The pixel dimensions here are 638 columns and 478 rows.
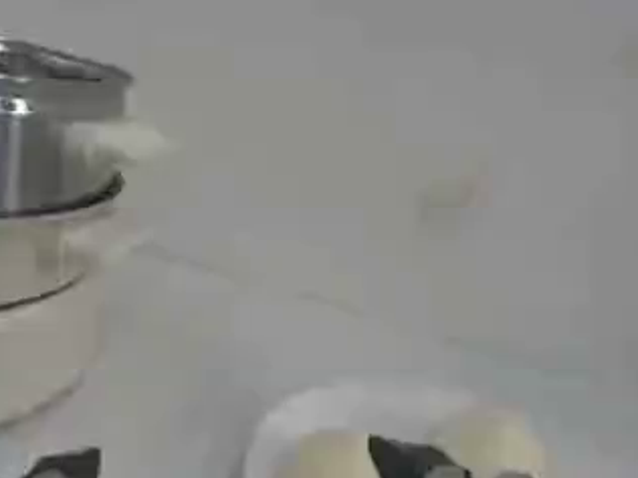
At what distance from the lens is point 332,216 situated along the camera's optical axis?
721mm

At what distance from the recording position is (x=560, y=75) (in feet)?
2.197

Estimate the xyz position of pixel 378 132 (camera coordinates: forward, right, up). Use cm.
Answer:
(69.7, 5.6, 10.6)

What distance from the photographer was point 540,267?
711 millimetres

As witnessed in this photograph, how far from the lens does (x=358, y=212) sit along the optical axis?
717 millimetres

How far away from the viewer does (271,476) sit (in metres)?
0.398

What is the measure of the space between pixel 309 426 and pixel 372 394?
87 mm

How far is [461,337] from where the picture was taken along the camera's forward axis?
0.734m

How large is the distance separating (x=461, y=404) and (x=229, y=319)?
24.0 cm

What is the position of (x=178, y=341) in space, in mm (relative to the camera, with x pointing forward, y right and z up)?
(601, -132, -96)

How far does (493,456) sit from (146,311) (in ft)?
1.151

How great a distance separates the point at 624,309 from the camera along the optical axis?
713 millimetres

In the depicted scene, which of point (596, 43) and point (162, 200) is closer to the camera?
point (596, 43)

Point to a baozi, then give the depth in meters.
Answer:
[332, 464], 0.421 meters

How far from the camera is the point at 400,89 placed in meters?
0.686

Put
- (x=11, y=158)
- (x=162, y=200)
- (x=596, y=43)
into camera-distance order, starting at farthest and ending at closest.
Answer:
1. (x=162, y=200)
2. (x=596, y=43)
3. (x=11, y=158)

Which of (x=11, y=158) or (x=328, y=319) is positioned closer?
(x=11, y=158)

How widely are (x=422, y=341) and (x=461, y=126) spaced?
22.5cm
